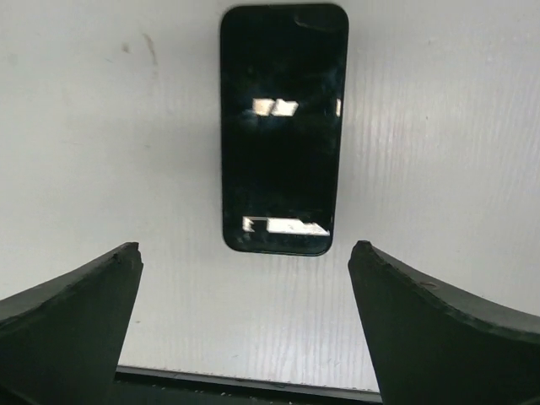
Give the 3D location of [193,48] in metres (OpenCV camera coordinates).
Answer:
(-0.048, -0.096, 0.224)

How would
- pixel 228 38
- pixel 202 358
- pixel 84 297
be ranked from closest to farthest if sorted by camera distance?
pixel 84 297
pixel 228 38
pixel 202 358

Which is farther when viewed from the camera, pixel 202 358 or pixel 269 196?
pixel 202 358

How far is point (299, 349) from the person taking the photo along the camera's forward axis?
10.50 inches

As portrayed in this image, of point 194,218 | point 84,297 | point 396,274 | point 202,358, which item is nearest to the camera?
point 84,297

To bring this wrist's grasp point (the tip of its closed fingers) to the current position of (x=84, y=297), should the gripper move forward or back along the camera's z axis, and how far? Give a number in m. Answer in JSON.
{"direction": "back", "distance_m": 0.060}

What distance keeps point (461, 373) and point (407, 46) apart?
0.184m

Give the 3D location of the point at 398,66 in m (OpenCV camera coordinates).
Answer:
(0.074, -0.079, 0.215)

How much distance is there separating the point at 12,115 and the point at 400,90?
0.260 meters

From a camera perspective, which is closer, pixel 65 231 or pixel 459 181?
pixel 459 181

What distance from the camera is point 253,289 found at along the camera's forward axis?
0.259 m

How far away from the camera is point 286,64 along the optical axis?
0.216 metres

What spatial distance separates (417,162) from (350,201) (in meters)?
0.046

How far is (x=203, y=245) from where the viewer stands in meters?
0.255

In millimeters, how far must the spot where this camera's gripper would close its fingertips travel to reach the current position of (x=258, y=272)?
111

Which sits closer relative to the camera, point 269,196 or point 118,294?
point 118,294

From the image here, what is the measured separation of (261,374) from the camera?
275 mm

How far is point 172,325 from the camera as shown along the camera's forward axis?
273 mm

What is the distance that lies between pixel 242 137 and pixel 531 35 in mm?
168

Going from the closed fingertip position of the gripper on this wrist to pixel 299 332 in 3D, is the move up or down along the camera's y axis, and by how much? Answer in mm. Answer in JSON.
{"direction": "down", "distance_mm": 75}

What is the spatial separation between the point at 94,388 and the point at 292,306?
0.179 metres

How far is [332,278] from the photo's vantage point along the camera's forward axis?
0.250 metres

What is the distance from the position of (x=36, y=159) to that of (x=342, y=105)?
0.215 metres

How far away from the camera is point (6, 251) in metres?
0.273

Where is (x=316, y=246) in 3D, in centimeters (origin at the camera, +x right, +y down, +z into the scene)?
(3.0, 2.9, 24.2)

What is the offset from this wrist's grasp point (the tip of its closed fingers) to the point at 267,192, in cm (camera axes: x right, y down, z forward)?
(0.8, -2.5, 8.8)

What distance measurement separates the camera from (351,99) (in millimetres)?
221
